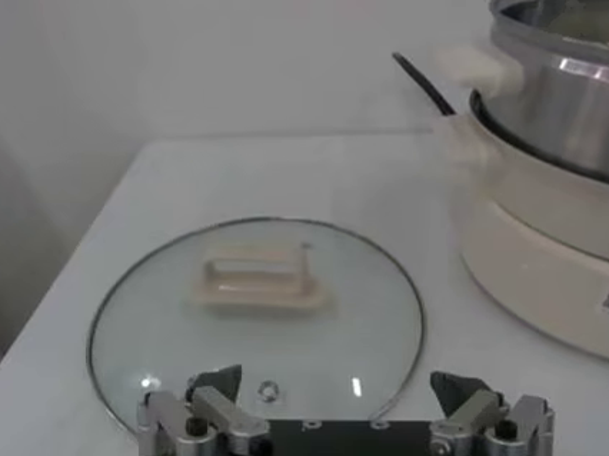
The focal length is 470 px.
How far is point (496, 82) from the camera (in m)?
0.31
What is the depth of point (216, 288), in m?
0.39
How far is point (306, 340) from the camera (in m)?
0.38
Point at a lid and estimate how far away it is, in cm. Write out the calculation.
Pixel: (276, 296)
Opposite edges: (92, 327), (423, 313)
Span in the image = √((423 - 92)² + (327 - 313)²) = 331 px
True span ≈ 28.5 cm
Depth = focal length × true span / span in the image = 470 × 28.5 / 331 = 40.5 cm
